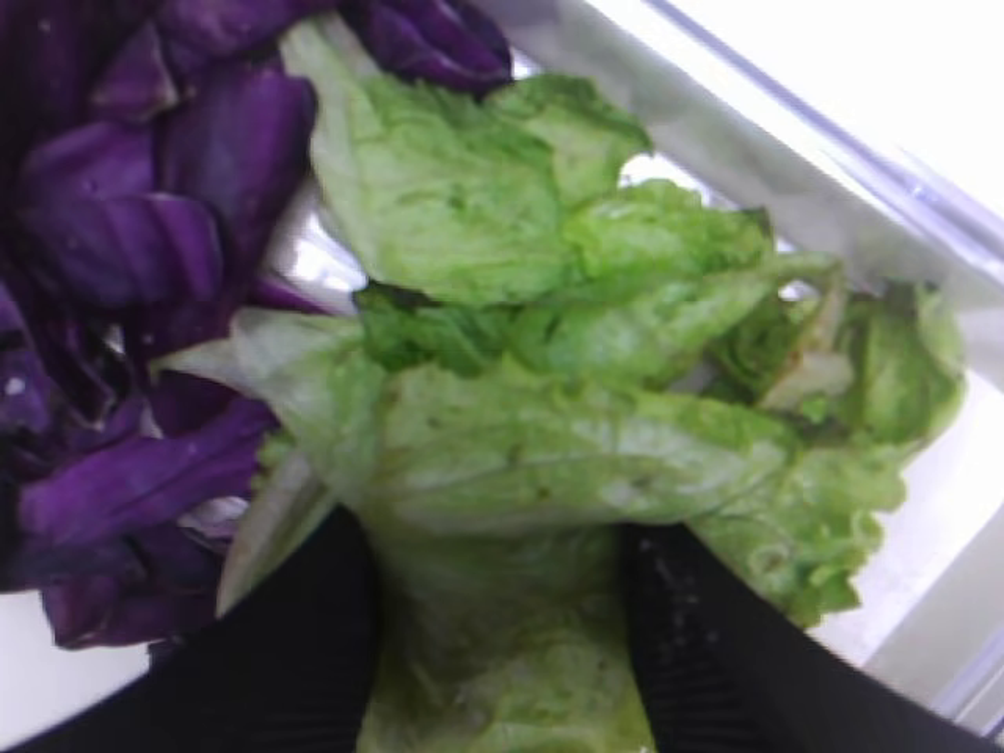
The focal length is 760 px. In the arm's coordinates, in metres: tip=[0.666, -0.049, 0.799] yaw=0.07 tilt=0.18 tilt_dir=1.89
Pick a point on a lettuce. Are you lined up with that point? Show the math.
Lettuce: at (518, 441)
Spot straight below the gripper: (505, 564)
Offset right in the image ≈ 0.002 m
Offset up in the image ≈ 0.028 m
Image right, in the arm's axes = (cos(yaw), sin(yaw)) = (cos(0.07), sin(0.07)) = (0.998, 0.070)
Image up, in the arm's axes = (-sin(yaw), cos(yaw)) = (-0.070, 0.998)
Move = offset right × image right + offset up × image up = 0.002 × (0.998, 0.070) + 0.028 × (-0.070, 0.998) = (0.000, 0.028) m
Target = tip + move = (0.666, -0.049) + (0.000, 0.028) = (0.666, -0.021) m
Length of the move = √(0.000² + 0.028²) = 0.028 m
Lined up (within 0.02 m)? 0.028 ≥ 0.02, so no
